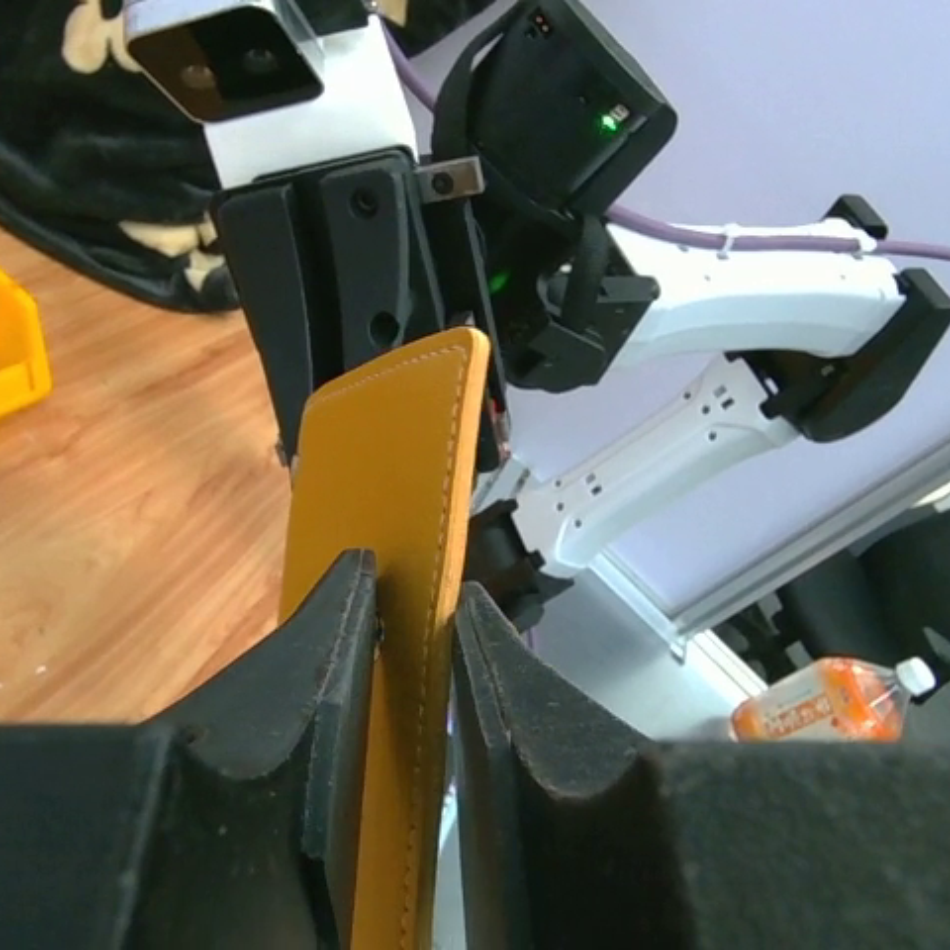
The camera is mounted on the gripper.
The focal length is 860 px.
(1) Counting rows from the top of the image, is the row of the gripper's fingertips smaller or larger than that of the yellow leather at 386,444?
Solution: Larger.
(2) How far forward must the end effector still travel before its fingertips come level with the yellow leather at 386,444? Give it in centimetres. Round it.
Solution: 2 centimetres.
